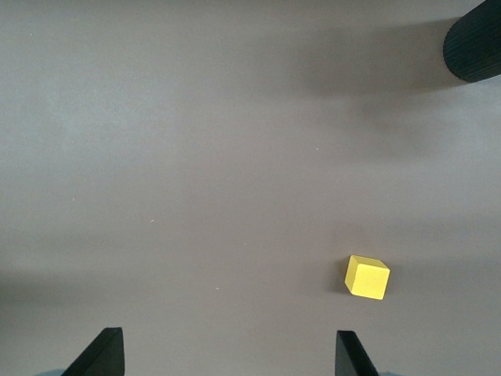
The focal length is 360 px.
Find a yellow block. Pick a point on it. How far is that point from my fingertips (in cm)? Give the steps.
Where the fingertips would meet: at (233, 339), depth ≈ 16.4 cm
Yellow block: at (368, 278), depth ≈ 53.5 cm
Forward = object depth − fingertip depth = 53.5 − 16.4 = 37.1 cm
Right of the fingertips ≈ 17.6 cm
Down from the fingertips ≈ 4.4 cm
Total distance = √(forward² + right² + down²) = √(37.1² + 17.6² + 4.4²) = 41.3 cm
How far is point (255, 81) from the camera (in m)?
0.542
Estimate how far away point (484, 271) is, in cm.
57.8
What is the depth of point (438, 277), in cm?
58.1
